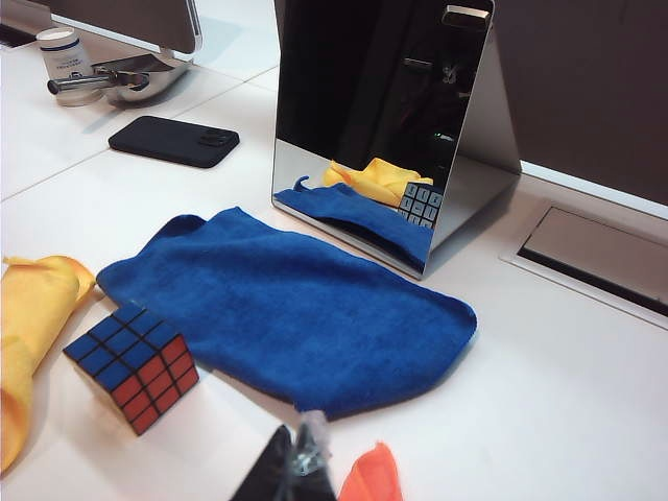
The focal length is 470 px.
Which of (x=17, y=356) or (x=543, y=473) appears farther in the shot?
(x=17, y=356)

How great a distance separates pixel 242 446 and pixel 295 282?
0.151 m

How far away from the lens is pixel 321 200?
0.490 metres

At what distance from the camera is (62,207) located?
1.781ft

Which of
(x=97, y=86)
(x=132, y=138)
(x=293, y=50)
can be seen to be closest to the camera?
(x=293, y=50)

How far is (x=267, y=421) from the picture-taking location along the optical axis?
0.341m

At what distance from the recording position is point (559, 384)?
354mm

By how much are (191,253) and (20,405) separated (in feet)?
0.588

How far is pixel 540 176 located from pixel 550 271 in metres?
0.157

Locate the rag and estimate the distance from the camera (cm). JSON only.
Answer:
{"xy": [287, 307], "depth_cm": 41.1}

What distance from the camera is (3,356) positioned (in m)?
0.347

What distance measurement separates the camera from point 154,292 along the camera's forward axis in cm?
42.2

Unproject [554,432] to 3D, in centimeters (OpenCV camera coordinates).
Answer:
(14.7, 12.6, 32.7)

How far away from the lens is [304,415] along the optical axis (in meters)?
0.335

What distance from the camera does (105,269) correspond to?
435mm

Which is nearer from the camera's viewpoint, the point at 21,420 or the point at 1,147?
the point at 21,420

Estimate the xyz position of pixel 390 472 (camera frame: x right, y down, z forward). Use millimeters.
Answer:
(32, 141, 302)

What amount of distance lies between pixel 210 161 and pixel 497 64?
36.0 cm
